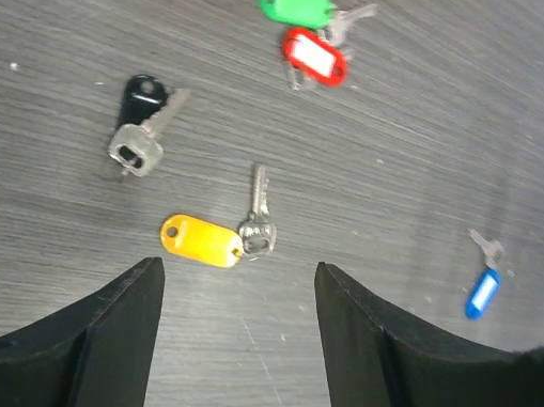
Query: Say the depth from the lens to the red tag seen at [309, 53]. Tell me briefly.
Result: 25.0 centimeters, roughly.
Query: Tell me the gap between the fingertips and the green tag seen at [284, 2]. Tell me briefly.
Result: It's 17.0 centimeters.
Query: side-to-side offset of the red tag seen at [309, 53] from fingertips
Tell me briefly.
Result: 4.1 centimeters to the right.
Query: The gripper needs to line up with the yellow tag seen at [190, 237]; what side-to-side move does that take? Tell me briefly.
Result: Maybe 2.7 centimeters to the left.
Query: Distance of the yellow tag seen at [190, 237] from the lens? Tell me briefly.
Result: Depth: 22.8 centimeters.
